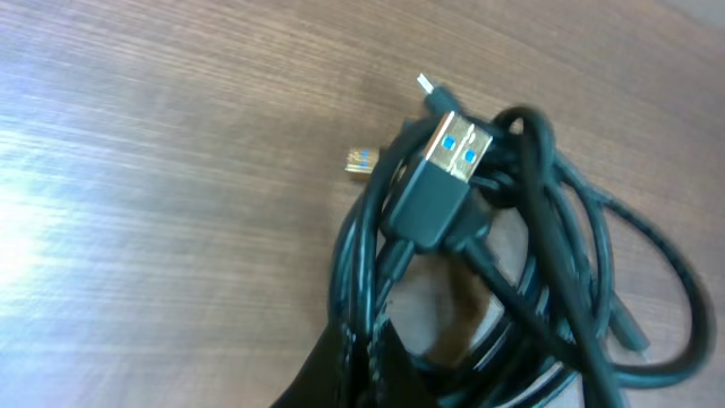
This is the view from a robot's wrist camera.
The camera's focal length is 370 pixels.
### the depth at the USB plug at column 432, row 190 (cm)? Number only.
11.2

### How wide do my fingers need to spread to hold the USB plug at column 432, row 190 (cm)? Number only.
2.1

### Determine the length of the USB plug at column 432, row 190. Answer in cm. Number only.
4.3

